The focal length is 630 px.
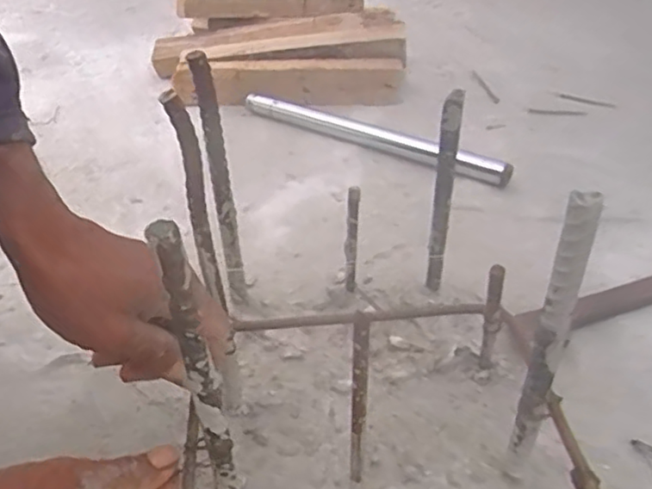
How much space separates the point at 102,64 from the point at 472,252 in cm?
76.3

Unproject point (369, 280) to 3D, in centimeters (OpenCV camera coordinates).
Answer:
(4.0, 3.4, 59.6)

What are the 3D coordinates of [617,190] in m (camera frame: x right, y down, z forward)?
(0.331, -0.061, 0.737)

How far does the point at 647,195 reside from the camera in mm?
719

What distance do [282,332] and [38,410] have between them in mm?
204

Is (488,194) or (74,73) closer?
(488,194)

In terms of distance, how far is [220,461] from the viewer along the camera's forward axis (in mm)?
378

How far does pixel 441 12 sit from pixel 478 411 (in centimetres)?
101.8

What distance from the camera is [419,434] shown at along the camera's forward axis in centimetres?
46.9

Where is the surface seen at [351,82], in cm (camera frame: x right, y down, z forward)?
(3.7, -23.6, 92.1)

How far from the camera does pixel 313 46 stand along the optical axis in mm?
945

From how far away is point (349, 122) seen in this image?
2.671ft

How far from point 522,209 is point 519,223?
2.2 cm

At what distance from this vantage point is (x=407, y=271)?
0.62 metres

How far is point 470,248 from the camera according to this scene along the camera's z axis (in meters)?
0.68

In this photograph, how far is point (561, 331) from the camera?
34.0 centimetres

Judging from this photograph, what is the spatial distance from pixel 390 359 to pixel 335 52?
1.815ft

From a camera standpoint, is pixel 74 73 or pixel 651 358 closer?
pixel 651 358

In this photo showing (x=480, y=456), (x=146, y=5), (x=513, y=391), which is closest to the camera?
(x=480, y=456)

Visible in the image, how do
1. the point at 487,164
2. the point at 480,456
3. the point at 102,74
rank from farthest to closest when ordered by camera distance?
the point at 102,74 → the point at 487,164 → the point at 480,456

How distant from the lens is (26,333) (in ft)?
1.79

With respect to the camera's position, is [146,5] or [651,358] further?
[146,5]

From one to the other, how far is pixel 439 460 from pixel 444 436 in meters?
0.02
